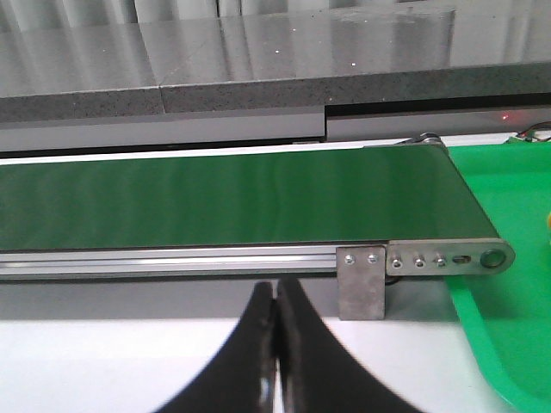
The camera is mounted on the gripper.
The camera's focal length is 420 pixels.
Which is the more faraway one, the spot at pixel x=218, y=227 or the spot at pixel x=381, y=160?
The spot at pixel x=381, y=160.

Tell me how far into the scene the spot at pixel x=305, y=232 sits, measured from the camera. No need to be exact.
Roughly 31 centimeters.

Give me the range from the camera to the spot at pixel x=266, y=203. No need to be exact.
Roughly 35 centimeters.

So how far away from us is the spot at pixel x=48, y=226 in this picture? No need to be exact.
Roughly 35 centimeters.

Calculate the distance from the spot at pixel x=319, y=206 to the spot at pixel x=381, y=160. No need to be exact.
Roughly 9 centimeters.

